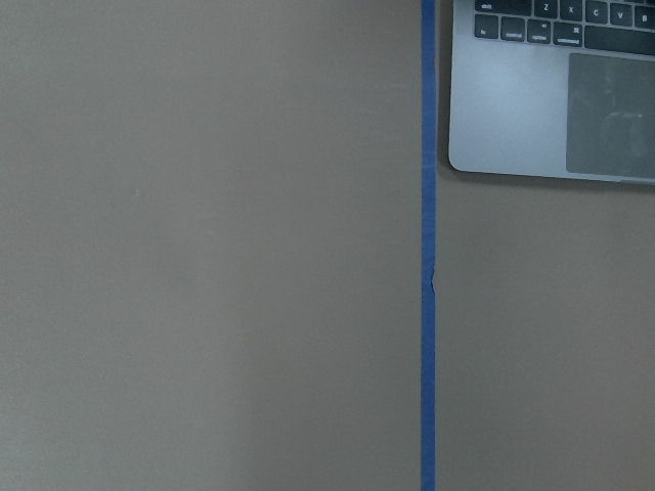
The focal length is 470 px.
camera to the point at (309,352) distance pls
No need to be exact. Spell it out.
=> thirty-two centimetres
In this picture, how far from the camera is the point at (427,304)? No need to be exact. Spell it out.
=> thirty-three centimetres
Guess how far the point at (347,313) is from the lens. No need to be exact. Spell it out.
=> thirty-two centimetres
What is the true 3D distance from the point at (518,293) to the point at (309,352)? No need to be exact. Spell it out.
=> fifteen centimetres
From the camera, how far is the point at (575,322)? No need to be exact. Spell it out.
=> thirty-four centimetres
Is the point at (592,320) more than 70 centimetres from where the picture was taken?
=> nope
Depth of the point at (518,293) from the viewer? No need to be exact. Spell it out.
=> thirty-three centimetres
